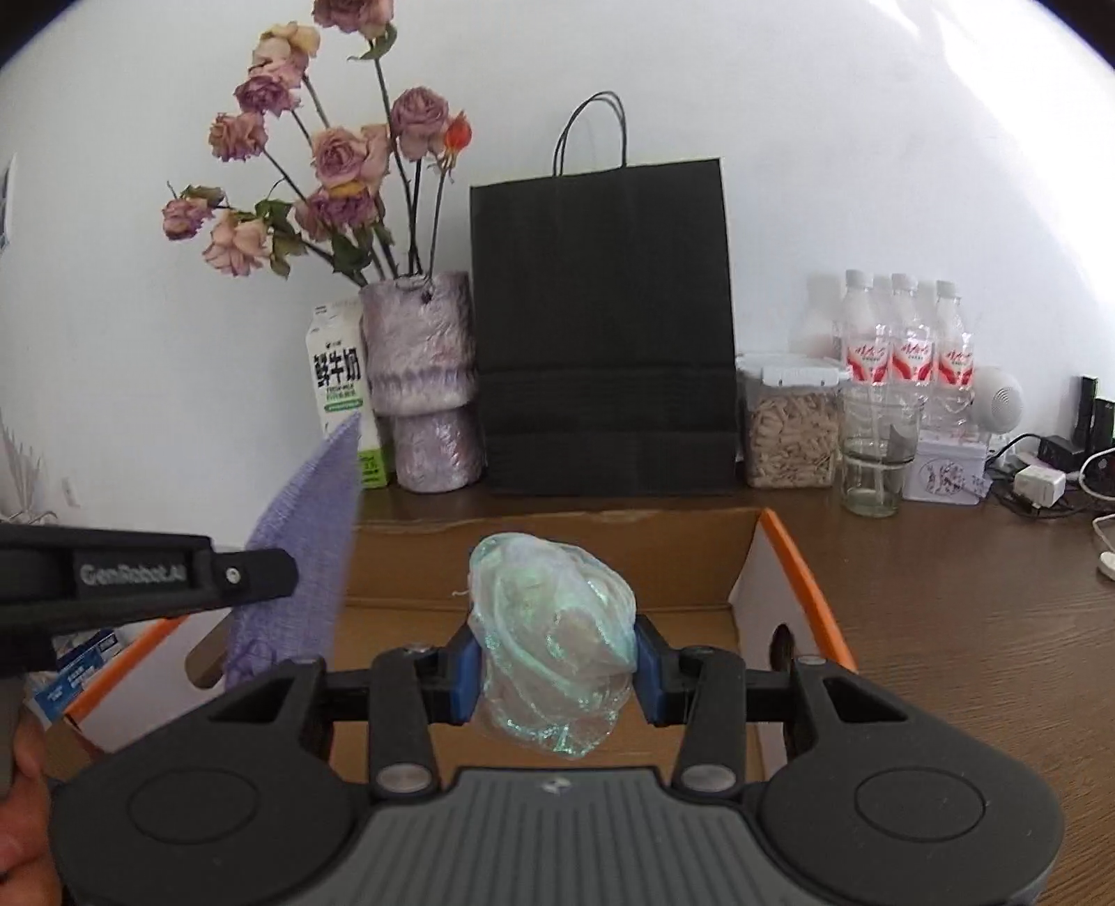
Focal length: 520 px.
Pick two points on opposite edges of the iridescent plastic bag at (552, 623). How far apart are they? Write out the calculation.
True size ≈ 5.5 cm
Edge pixels: (552, 542), (552, 751)
Size in pixels = 751 - 542 = 209 px
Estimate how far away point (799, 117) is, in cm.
42.4
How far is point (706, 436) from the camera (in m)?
0.486
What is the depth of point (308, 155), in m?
0.548
